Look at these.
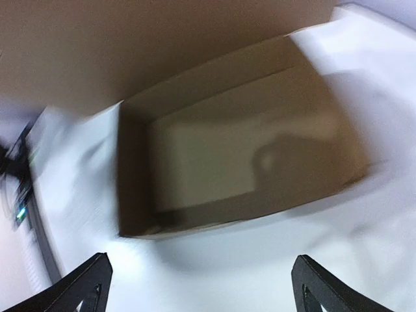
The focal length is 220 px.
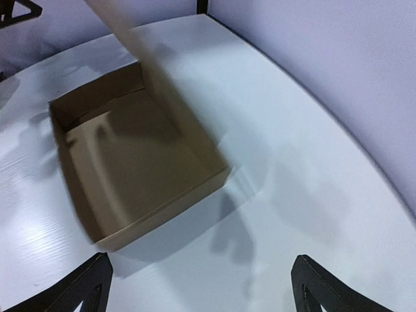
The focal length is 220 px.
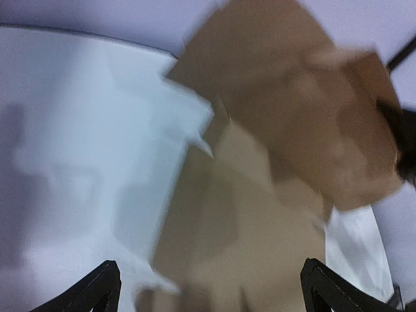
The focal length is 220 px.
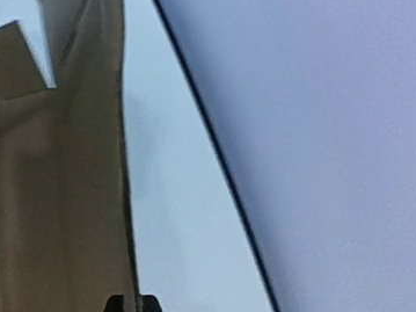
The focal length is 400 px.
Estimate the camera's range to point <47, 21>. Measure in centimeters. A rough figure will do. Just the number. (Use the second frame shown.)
45
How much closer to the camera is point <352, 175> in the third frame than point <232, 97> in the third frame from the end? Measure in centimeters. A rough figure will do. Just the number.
8
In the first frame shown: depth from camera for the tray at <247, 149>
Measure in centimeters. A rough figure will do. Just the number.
25
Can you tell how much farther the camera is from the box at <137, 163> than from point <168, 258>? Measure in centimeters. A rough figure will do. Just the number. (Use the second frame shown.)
7
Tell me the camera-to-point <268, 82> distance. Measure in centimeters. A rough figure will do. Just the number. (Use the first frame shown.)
27
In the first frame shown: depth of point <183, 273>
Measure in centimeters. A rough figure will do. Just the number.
23
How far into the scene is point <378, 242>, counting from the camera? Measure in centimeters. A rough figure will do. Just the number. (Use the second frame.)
27
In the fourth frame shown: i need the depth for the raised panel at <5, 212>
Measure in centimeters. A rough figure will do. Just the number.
27
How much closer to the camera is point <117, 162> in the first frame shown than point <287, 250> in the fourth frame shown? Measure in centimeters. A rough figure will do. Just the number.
30
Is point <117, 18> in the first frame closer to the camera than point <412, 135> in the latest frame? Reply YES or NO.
YES.
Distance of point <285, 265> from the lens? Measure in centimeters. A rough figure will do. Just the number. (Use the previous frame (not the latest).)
32
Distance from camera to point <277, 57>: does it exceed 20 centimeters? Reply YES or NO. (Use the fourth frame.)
YES.
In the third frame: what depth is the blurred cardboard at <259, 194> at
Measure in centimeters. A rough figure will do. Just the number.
37
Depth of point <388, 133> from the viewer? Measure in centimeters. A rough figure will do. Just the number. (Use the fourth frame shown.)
42
